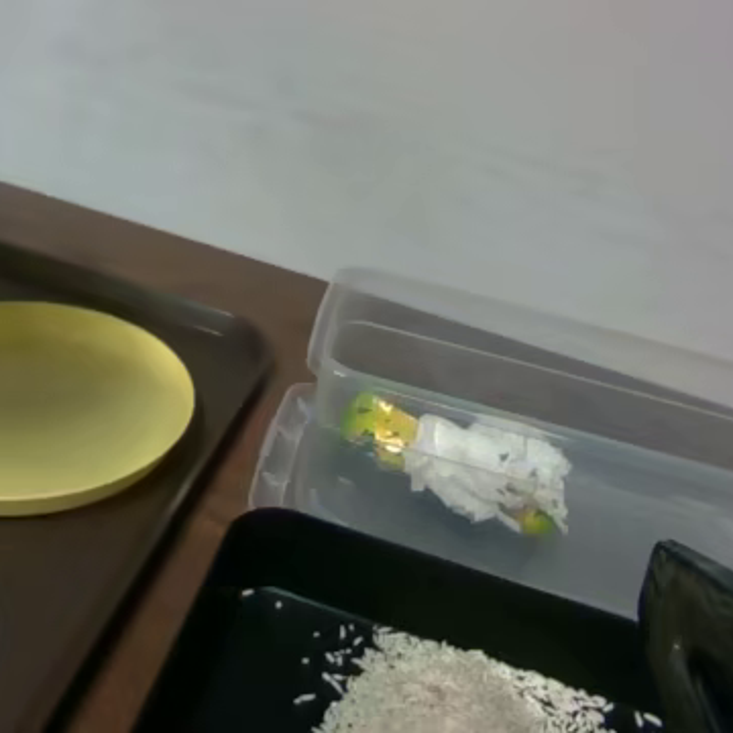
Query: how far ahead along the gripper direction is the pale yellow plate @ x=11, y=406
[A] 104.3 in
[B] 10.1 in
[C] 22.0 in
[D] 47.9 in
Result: B
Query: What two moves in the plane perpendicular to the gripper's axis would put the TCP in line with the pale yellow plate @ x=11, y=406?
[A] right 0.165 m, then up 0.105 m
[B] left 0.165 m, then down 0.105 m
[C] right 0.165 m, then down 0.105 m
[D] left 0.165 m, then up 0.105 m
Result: B
